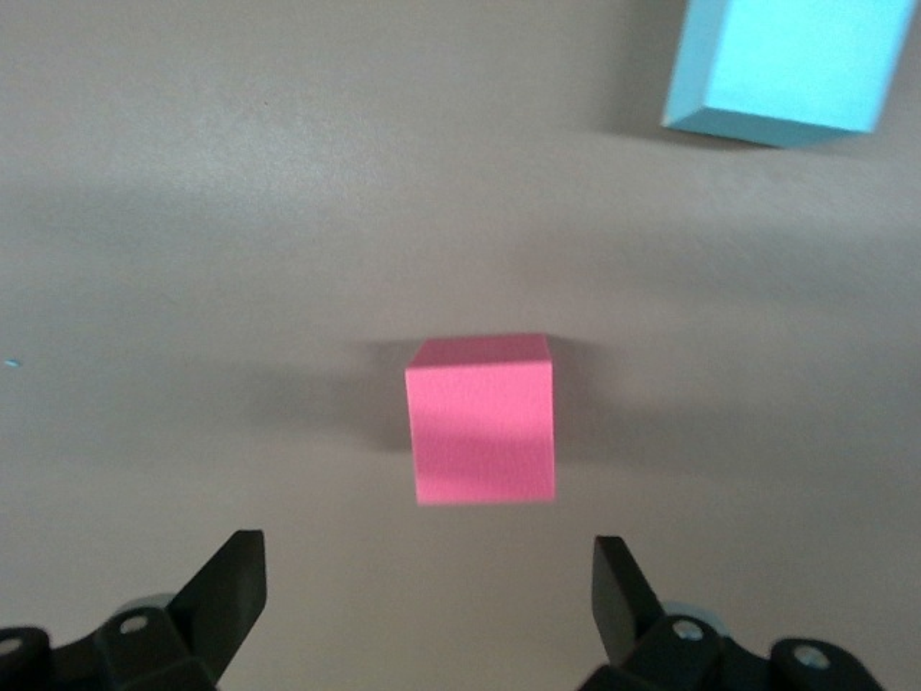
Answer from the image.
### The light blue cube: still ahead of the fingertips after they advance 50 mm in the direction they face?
No

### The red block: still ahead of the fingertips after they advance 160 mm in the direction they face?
No

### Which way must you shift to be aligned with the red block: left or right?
Right, judging by the image.

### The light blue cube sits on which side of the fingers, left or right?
Hmm, right.

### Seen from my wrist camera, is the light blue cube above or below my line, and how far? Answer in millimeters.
About 157 mm up.

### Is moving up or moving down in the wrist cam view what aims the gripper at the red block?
Up.

